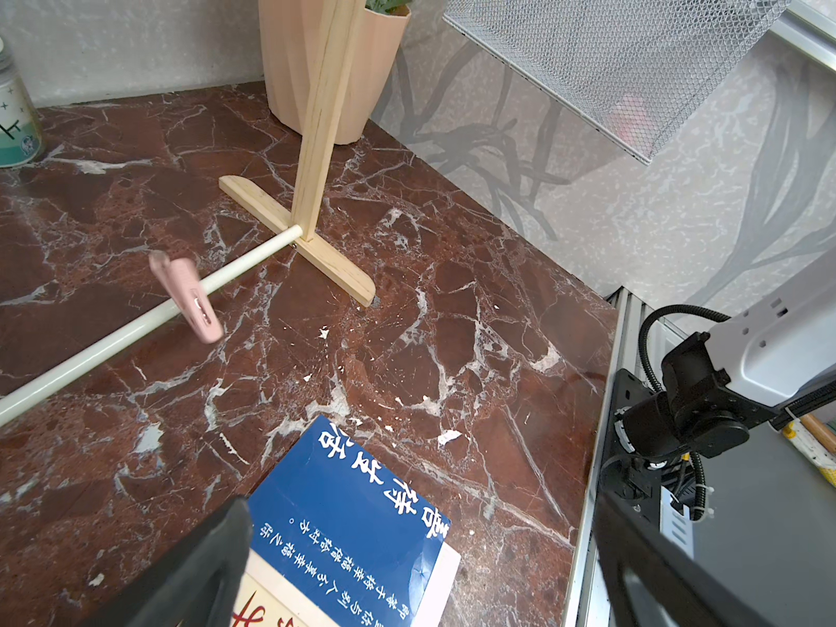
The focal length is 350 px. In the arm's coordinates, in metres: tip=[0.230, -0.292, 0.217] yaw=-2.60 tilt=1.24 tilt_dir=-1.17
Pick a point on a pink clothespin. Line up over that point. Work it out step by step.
Pink clothespin: at (175, 283)
Spot straight below the gripper: (311, 596)
Gap right in the image ≈ -0.145 m
Gap up in the image ≈ 0.167 m
Image right, in the arm's axes = (cos(yaw), sin(yaw)) = (cos(-2.60), sin(-2.60)) = (-0.857, -0.516)
Image up, in the arm's axes = (-sin(yaw), cos(yaw)) = (0.516, -0.857)
Move = gap right · image right + gap up · image up = -0.145 · (-0.857, -0.516) + 0.167 · (0.516, -0.857) = (0.210, -0.068) m
Goal = tip + move = (0.230, -0.292) + (0.210, -0.068) = (0.440, -0.360) m
Length of the move = √(0.210² + (-0.068)²) = 0.221 m
Lined up before moving (within 0.02 m)? 0.221 ≥ 0.02, so no
